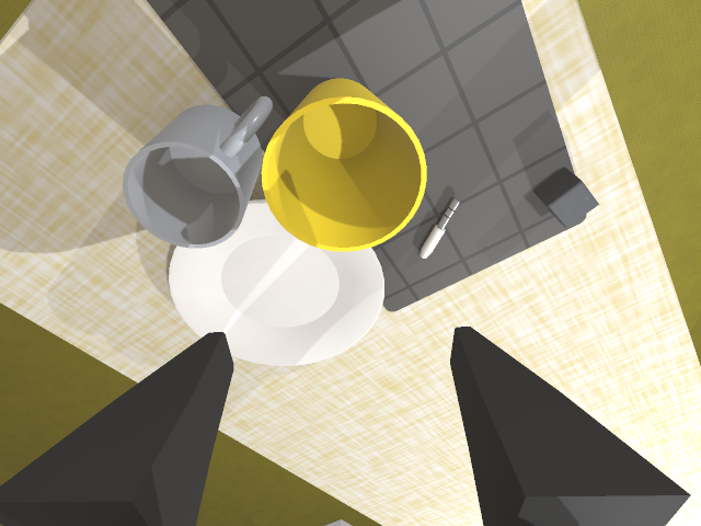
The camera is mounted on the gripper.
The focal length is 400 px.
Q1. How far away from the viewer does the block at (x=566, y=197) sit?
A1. 32.2 cm.

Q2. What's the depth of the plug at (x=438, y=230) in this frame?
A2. 35.9 cm.

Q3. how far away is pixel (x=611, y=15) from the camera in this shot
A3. 93.1 cm.

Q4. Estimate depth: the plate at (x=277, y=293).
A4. 40.0 cm.

